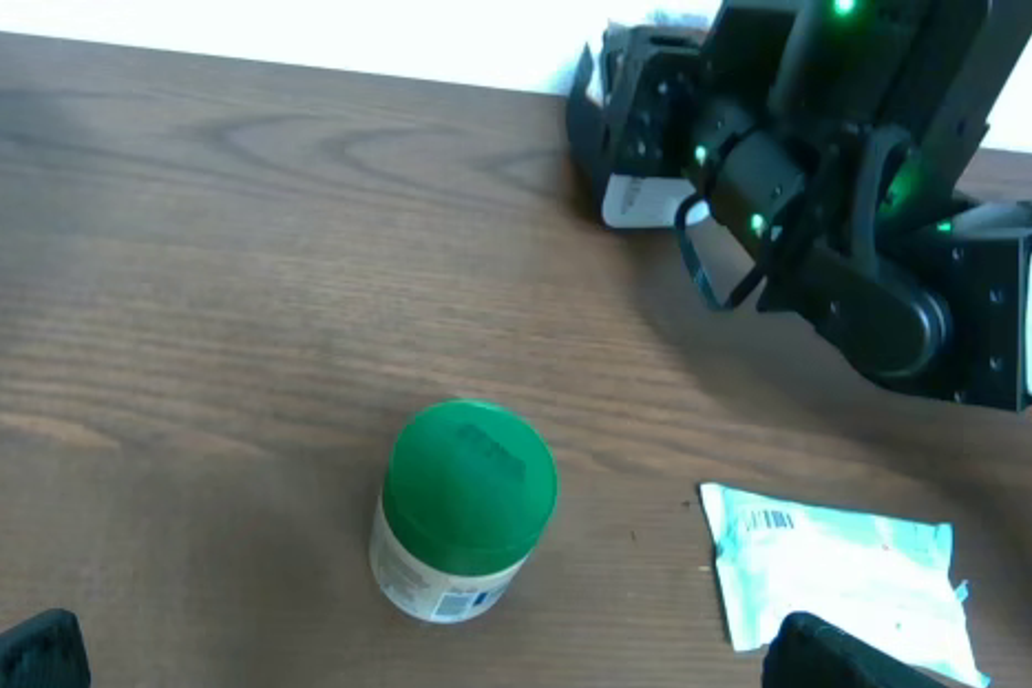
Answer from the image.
**Question:** How wide do my fingers need to spread to hold the round green lid?
**Answer:** 6.3 cm

**Question:** Tell me the distance between the camera and the round green lid.
**Answer:** 27.0 cm

